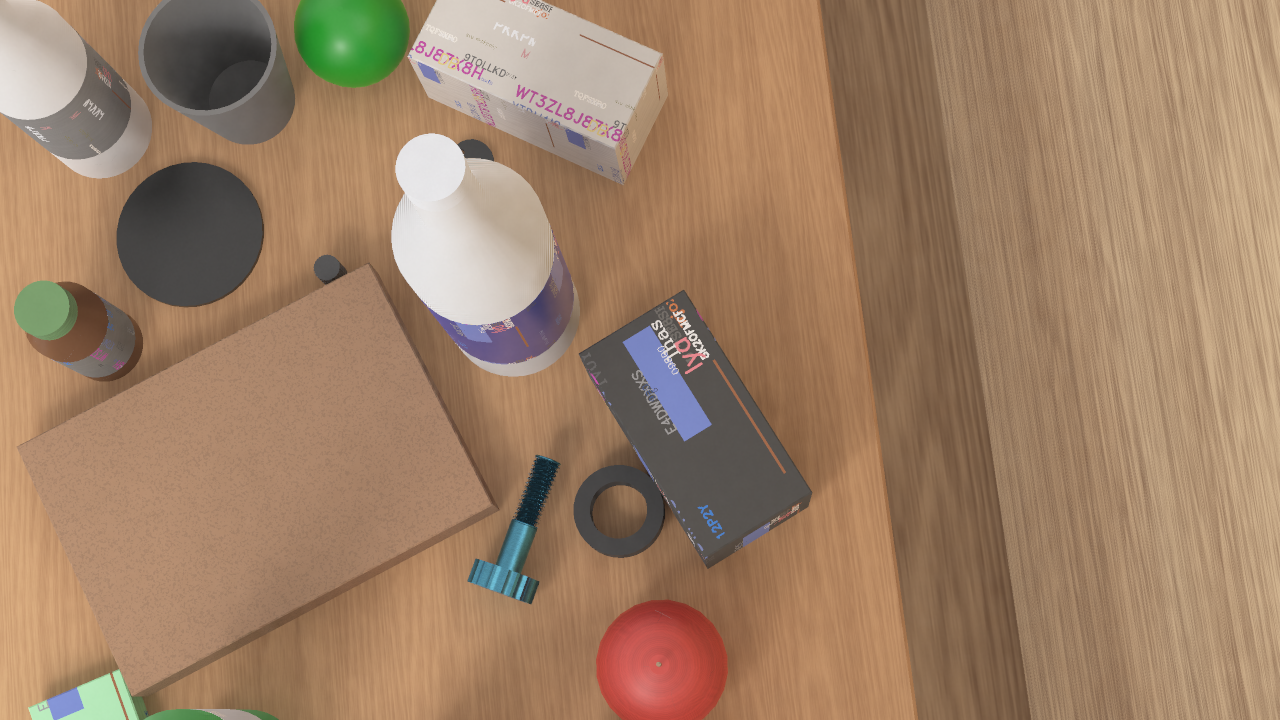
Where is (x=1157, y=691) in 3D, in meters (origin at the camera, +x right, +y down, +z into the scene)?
(0.313, 0.200, 1.159)

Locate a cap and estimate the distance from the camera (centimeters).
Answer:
(328, 269), 109.8 centimeters

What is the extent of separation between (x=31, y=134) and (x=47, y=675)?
30.5 centimetres

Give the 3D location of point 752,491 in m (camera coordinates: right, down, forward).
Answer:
(0.059, 0.069, 1.010)

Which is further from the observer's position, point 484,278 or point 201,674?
point 201,674

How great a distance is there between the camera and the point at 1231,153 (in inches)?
34.12

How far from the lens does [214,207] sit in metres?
1.129

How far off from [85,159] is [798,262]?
41.5 cm

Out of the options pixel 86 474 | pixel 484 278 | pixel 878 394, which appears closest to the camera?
pixel 484 278

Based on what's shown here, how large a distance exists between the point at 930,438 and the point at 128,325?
855 millimetres

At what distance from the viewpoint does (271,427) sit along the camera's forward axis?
3.532 feet

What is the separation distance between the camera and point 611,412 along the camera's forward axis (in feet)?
3.583

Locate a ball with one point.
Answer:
(352,39)

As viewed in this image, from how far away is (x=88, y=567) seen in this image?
1068 mm

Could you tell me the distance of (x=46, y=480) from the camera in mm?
1078

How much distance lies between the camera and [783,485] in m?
1.010

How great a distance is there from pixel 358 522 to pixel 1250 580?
0.472 metres

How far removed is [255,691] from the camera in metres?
1.081

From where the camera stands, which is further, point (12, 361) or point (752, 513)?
point (12, 361)
